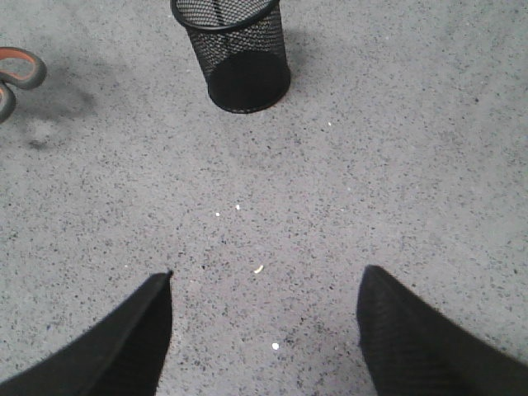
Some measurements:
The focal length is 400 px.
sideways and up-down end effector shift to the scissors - 21.2 centimetres to the left / 3.2 centimetres up.
